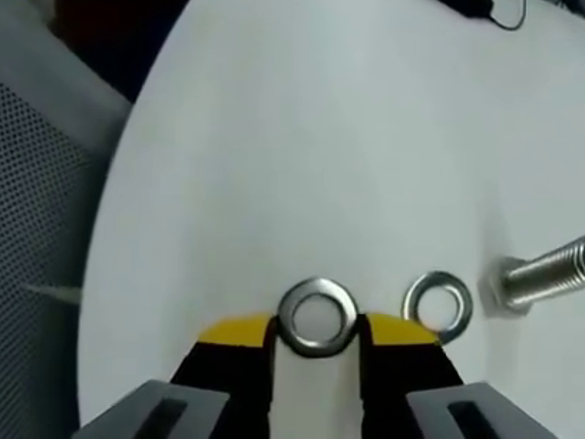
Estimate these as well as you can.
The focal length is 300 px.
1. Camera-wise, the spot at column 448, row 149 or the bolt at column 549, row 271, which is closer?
the bolt at column 549, row 271
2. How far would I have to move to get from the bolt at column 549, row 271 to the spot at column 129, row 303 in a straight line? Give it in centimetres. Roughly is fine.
Somewhere around 19 centimeters.
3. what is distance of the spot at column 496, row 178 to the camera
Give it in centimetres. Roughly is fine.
It's 15 centimeters away.
